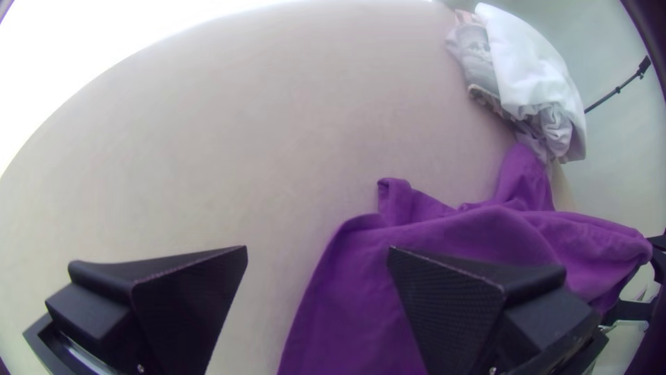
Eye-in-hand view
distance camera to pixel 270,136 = 7.3 inches
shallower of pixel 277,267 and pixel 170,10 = Pixel 277,267
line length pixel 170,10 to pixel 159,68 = 5.4 inches
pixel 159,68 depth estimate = 7.1 inches
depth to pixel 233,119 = 7.2 inches
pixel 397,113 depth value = 8.7 inches
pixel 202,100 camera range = 7.2 inches
